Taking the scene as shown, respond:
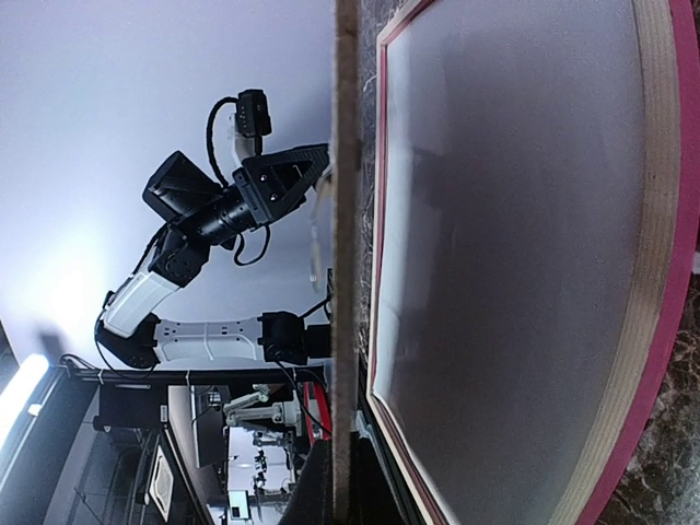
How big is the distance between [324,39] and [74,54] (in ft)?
1.73

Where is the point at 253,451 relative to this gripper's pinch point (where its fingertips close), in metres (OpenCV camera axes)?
(-0.996, 2.102, 3.762)

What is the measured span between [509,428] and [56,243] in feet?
3.04

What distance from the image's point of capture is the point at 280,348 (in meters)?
0.61

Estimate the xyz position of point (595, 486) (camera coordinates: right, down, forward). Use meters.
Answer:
(0.114, 0.099, 0.119)

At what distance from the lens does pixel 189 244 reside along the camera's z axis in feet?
1.42

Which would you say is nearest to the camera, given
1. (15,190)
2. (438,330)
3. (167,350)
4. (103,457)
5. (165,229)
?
(438,330)

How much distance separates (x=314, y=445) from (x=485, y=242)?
183mm

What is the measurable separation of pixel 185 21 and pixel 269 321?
0.61m

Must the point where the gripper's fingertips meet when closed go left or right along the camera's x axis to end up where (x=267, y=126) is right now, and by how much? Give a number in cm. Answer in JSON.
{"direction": "left", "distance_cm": 8.1}

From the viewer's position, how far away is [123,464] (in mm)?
3827

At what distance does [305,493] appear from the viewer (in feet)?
0.22

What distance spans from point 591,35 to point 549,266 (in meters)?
0.11

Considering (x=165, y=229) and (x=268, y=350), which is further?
(x=268, y=350)

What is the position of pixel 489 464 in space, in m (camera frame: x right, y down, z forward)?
(0.099, 0.134, 0.211)

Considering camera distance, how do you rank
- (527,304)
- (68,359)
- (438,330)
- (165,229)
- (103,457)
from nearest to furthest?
(527,304)
(438,330)
(165,229)
(68,359)
(103,457)

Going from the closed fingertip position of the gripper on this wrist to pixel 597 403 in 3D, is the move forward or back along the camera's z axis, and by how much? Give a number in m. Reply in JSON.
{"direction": "forward", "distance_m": 0.035}

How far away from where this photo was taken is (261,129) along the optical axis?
1.271 feet

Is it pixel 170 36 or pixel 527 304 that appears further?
pixel 170 36

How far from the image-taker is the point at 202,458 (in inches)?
40.38

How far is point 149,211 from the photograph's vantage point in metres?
0.72

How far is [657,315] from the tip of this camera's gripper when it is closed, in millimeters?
119

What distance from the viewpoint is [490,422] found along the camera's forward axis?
21.6cm

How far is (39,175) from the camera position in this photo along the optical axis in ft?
2.08

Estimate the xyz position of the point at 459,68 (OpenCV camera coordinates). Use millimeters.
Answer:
(87, -141, 236)

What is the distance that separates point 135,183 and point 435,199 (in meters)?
0.66

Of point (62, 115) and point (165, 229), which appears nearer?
point (165, 229)
